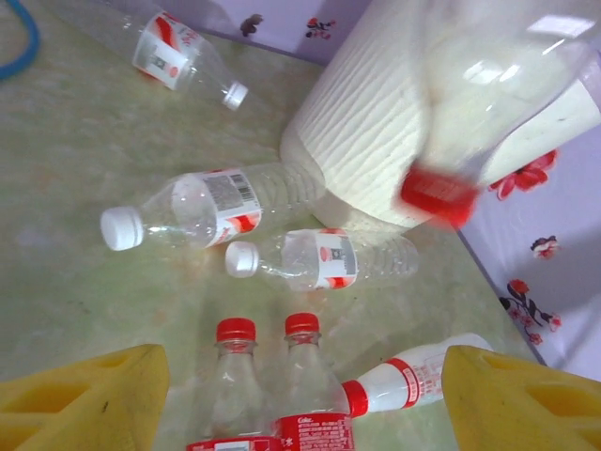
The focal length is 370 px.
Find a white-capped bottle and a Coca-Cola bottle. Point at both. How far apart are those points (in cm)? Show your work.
White-capped bottle: at (331, 258), depth ≈ 35.0 cm
Coca-Cola bottle: at (240, 425), depth ≈ 22.7 cm
Difference in the image plane ≈ 11.3 cm
Depth difference = 35.0 − 22.7 = 12.3 cm
Total distance = √(difference in the image plane² + depth difference²) = √(11.3² + 12.3²) = 16.7 cm
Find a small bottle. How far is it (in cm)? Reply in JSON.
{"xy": [404, 382], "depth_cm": 34.2}
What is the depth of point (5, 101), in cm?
30.7
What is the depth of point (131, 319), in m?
0.276
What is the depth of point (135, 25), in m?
0.378
